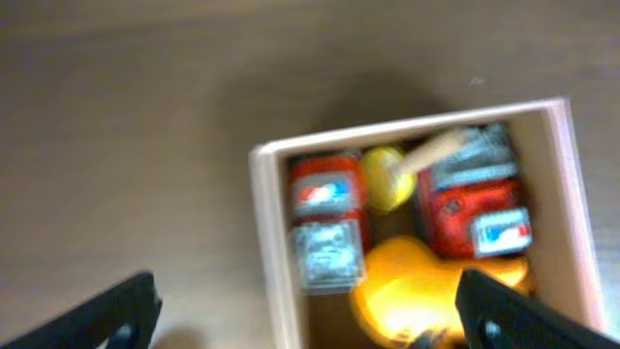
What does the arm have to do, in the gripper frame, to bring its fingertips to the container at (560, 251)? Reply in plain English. The TCP reaches the container at (560, 251) after a tool-frame translation of 16.4cm to the right, 6.2cm down and 9.1cm forward.
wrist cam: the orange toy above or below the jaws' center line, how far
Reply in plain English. On the wrist cam picture, the orange toy is away from where the fingers aim, vertically, by 8.6cm down.
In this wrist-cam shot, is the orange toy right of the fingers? Yes
